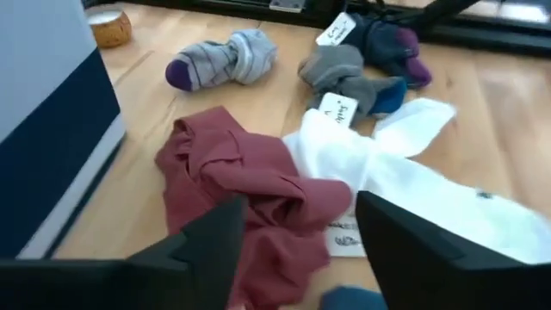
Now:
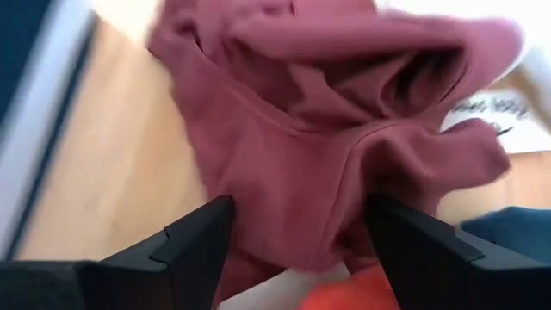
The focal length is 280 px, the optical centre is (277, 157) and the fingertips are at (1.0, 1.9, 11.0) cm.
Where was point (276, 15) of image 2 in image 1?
[232, 164]
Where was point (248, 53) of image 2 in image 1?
[214, 183]
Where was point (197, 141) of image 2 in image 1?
[175, 226]
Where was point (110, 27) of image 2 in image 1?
[134, 143]
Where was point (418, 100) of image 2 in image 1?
[289, 220]
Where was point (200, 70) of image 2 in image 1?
[186, 186]
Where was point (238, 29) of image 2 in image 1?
[211, 171]
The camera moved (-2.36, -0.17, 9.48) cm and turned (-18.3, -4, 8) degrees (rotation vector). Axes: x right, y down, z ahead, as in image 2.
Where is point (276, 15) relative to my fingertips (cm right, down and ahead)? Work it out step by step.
Same point in image 1: (232, 164)
Lens distortion: small
Corrected for the turn = (232, 164) rotated by (18.3, 4, -8) degrees = (246, 78)
Parallax in y = 78 - 15 = 63 px
Pixels from centre = 78 - 157 = -79 px
Depth = (focal length * move down - pixels from centre * move ahead) / parallax = (280 * (-0.17) - (-79) * 9.48) / 63 = (-47.6 - (-748.92)) / 63 = 701.32 / 63 = 11.1 cm
Right of the camera = (x - centre x) * depth / focal length = (276 - 277) * 11.1 / 280 = 0.0 cm
Down from the camera = (y - centre y) * depth / focal length = (15 - 157) * 11.1 / 280 = -5.6 cm
From the fingertips = (right, down, depth) - fingertips = (0.0, -5.6, 11.1) - (1.0, 1.9, 11.0) = (-1.0, -7.5, 0.1) cm
Is that point where the fingertips would close? no
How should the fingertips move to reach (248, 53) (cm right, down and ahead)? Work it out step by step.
Same point in image 1: (214, 183)
Lens distortion: small
Corrected for the turn = (214, 183) rotated by (18.3, 4, -8) degrees = (231, 100)
Parallax in y = 100 - 53 = 47 px
Pixels from centre = 100 - 157 = -57 px
Depth = (focal length * move down - pixels from centre * move ahead) / parallax = (280 * (-0.17) - (-57) * 9.48) / 47 = (-47.6 - (-540.36)) / 47 = 492.76 / 47 = 10.5 cm
Right of the camera = (x - centre x) * depth / focal length = (248 - 277) * 10.5 / 280 = -1.1 cm
Down from the camera = (y - centre y) * depth / focal length = (53 - 157) * 10.5 / 280 = -3.9 cm
From the fingertips = (right, down, depth) - fingertips = (-1.1, -3.9, 10.5) - (1.0, 1.9, 11.0) = (-2.1, -5.8, -0.5) cm
Is that point where the fingertips would close? no
